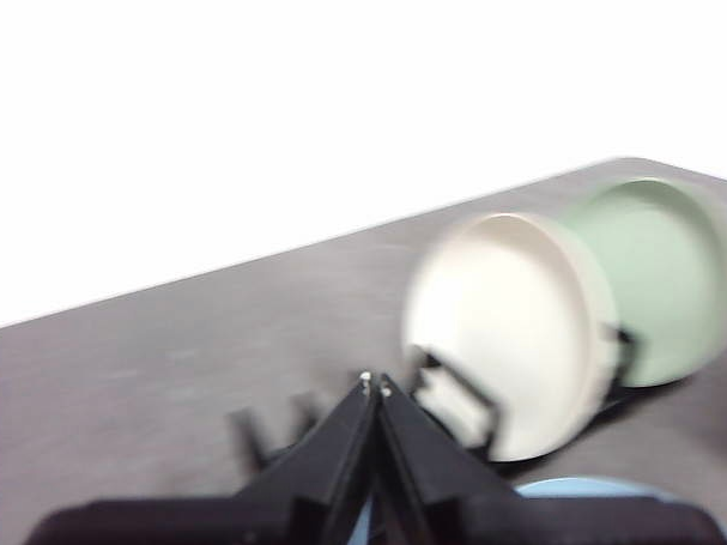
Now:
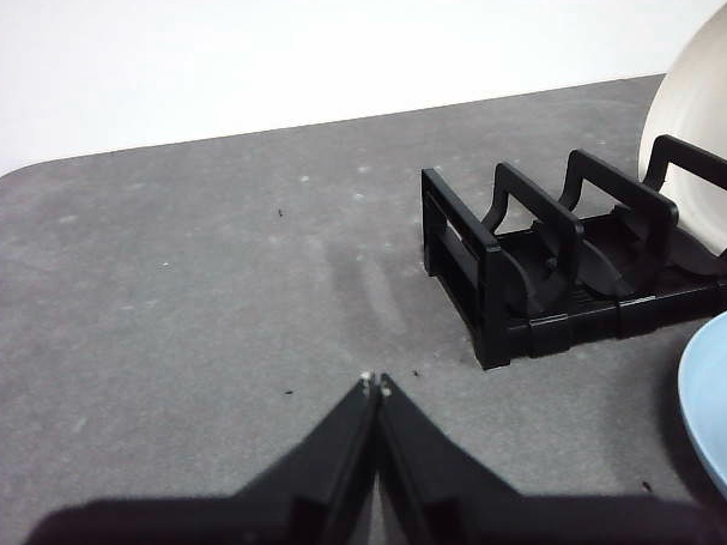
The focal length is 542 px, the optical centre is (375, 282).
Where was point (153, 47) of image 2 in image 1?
out of view
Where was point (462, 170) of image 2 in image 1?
[275, 345]
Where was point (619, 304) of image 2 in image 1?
hidden
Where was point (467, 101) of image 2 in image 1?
[277, 248]
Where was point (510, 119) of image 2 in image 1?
[316, 272]
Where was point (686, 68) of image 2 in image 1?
[433, 282]
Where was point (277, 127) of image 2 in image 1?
[86, 296]
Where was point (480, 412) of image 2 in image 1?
out of view
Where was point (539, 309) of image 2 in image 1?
hidden
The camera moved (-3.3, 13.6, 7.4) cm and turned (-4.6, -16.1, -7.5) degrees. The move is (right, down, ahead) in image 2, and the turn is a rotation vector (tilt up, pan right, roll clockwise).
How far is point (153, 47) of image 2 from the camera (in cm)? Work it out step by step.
Same point in image 1: out of view, so can't triangulate
Depth ≈ 69.0 cm
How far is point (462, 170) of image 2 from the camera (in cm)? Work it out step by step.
Same point in image 1: (275, 345)
Lens distortion: small
Without the rotation = (275, 345) rotated by (4.6, 16.1, 7.5) degrees = (424, 297)
Parallax in y = 297 − 170 = 127 px
Pixels from centre = 297 − 282 = 15 px
Depth = (focal length × move down − pixels from centre × move ahead) ÷ parallax = (542 × 13.6 − 15 × 7.4) ÷ 127 = (7371.2 − 111) ÷ 127 = 7260.2 ÷ 127 = 57.2 cm
